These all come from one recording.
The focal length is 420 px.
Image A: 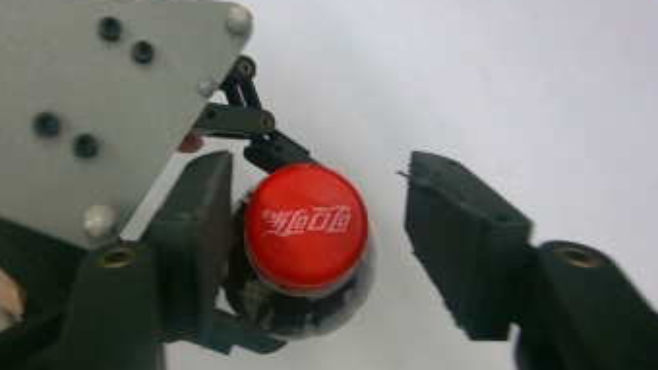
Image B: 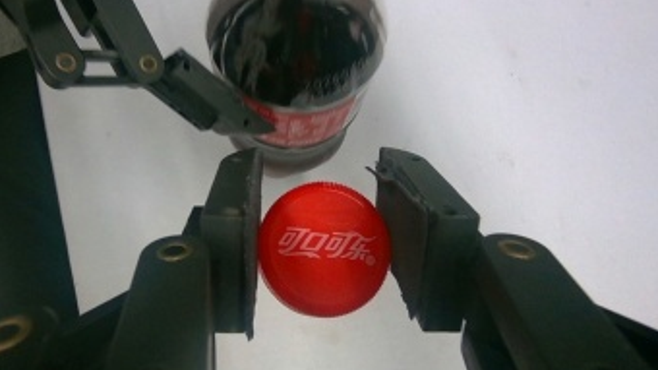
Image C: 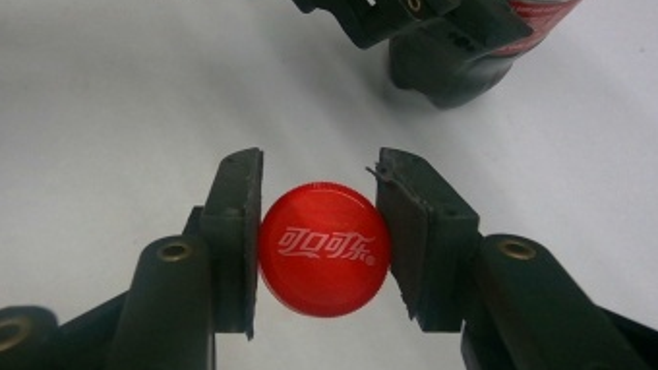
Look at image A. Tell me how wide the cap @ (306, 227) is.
26 mm
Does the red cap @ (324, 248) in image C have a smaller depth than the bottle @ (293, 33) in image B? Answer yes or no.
Yes
